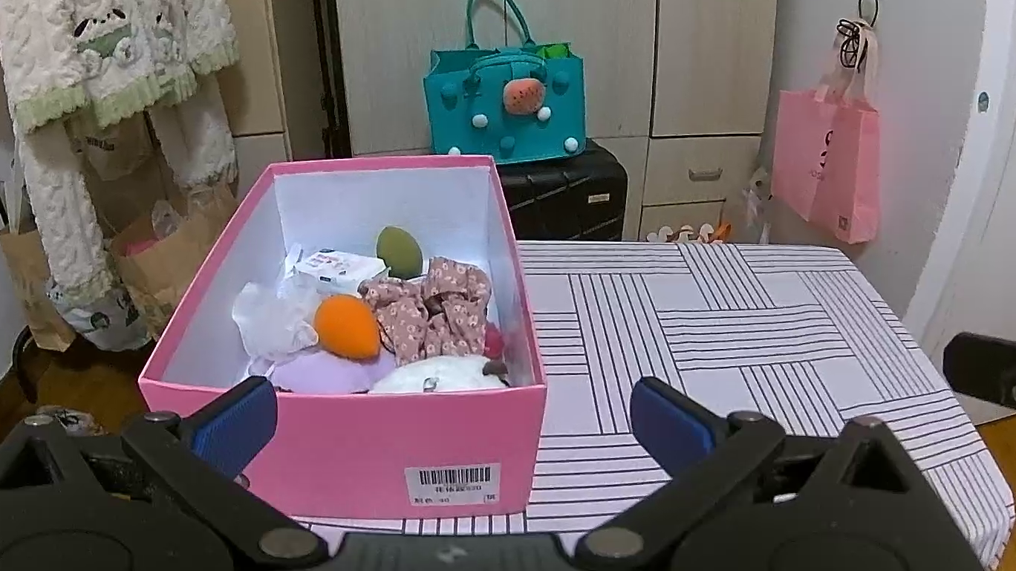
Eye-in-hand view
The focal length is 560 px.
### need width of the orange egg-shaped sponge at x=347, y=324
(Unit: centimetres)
4 cm

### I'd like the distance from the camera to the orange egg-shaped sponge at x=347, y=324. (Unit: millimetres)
353 mm

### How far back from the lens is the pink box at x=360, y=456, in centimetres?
26 cm

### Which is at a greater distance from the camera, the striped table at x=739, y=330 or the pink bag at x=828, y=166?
the pink bag

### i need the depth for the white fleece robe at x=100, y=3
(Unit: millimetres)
717 mm

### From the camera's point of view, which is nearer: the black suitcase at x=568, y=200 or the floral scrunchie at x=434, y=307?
the floral scrunchie

